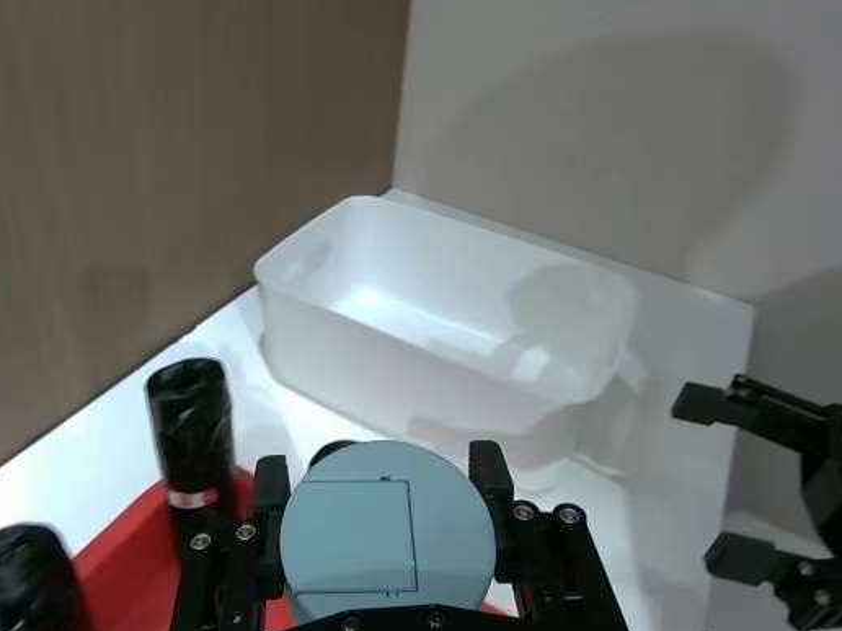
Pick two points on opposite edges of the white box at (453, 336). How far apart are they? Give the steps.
True size ≈ 33.9 cm
Opposite edges: (255, 266), (603, 389)
Apparent size = √((603 − 255)² + (389 − 266)²) = 369 px
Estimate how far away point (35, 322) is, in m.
0.492
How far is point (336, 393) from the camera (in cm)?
56.1
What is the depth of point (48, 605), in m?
0.280
